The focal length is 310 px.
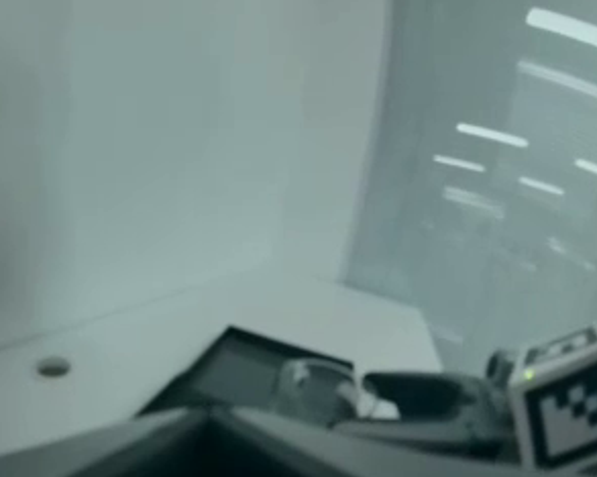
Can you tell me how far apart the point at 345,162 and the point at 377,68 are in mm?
386

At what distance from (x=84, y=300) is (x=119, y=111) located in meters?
0.32

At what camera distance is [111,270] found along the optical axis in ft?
1.50

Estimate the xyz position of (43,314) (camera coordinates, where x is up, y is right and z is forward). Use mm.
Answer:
(-112, -364, 336)

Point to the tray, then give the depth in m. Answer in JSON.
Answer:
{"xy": [233, 357], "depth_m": 0.470}

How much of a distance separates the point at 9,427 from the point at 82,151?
366 millimetres

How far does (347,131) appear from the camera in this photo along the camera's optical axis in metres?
1.18

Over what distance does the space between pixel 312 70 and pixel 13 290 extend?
1.26 meters

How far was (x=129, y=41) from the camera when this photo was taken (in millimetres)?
386

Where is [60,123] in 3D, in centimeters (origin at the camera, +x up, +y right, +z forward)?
(16.2, -30.1, 31.1)

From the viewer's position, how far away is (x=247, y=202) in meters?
0.92

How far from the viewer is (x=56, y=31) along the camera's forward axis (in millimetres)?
270

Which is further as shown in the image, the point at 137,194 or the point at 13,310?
the point at 137,194

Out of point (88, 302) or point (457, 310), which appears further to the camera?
point (457, 310)

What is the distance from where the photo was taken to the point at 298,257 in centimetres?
123.8

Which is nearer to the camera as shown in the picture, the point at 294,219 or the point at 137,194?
the point at 137,194

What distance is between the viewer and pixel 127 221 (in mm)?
471

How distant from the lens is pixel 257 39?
753 millimetres
